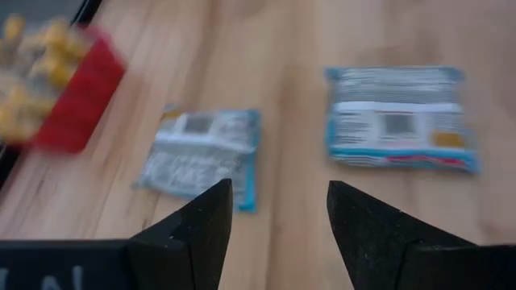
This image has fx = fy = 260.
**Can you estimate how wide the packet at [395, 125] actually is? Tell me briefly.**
Just about 0.125 m.

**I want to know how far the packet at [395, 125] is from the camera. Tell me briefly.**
Looks like 0.252 m.

